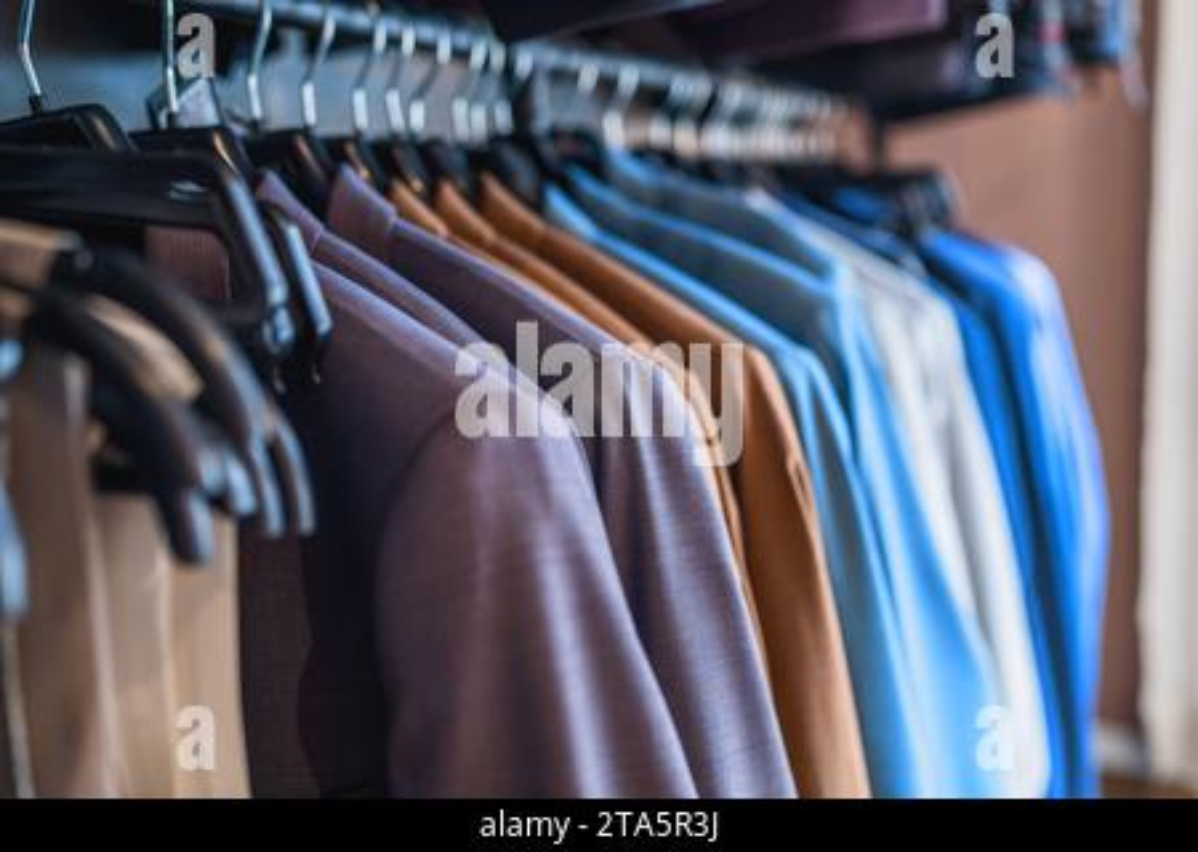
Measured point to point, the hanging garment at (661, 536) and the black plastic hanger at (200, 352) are 37.2 centimetres apart.
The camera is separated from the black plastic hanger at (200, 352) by 96.5 centimetres.
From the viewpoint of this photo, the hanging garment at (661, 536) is 124.1 centimetres away.
